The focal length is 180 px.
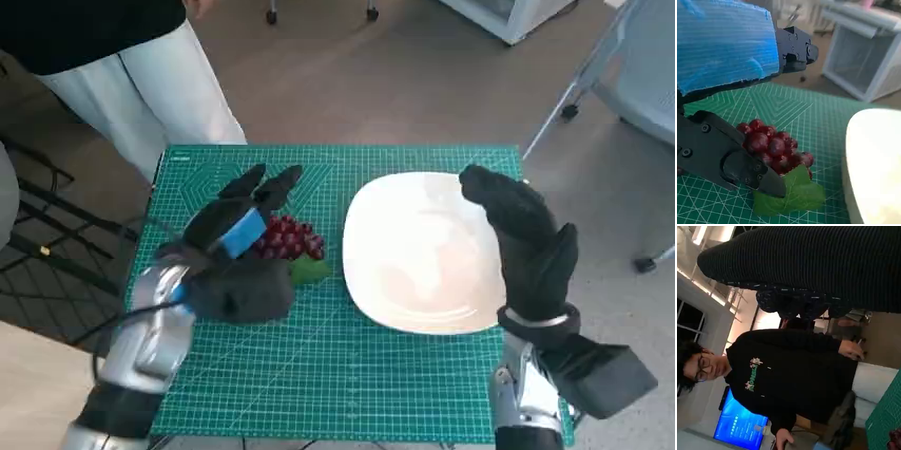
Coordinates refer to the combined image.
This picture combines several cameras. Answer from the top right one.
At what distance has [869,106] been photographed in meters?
0.391

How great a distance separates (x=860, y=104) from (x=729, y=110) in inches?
10.42

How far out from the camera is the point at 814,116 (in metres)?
0.328

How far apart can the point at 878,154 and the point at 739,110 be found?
0.748 feet

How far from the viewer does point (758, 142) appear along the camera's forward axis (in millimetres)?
179

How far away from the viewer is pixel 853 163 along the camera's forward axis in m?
0.251

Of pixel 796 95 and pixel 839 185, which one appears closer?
pixel 839 185

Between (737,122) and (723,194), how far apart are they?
0.375 ft

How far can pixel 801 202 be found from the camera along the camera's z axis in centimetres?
16.6

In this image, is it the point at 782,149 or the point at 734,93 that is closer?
the point at 782,149

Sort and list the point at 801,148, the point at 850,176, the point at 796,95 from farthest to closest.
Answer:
the point at 796,95
the point at 801,148
the point at 850,176

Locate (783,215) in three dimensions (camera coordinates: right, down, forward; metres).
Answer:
(-0.006, 0.106, 0.185)

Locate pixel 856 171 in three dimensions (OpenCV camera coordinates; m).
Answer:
(0.089, 0.079, 0.243)

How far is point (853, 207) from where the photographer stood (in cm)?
16.8

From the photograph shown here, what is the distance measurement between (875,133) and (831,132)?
0.067 m

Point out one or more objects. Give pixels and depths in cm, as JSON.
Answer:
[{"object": "plate", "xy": [888, 163], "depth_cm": 26.8}, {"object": "grapes", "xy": [773, 148], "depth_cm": 18.1}]

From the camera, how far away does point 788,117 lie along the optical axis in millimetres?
312

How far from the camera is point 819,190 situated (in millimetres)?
177
